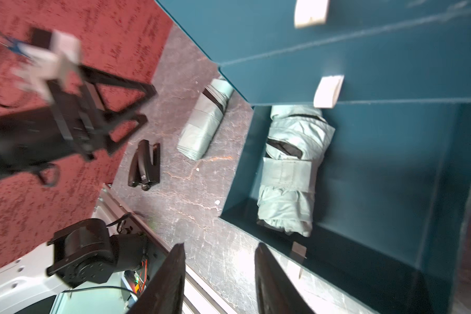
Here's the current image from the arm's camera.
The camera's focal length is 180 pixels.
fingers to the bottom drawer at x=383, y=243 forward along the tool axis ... 5.9 centimetres
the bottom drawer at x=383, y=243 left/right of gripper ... Right
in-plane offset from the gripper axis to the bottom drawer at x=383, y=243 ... Right by 16.5 centimetres, then down by 6.6 centimetres
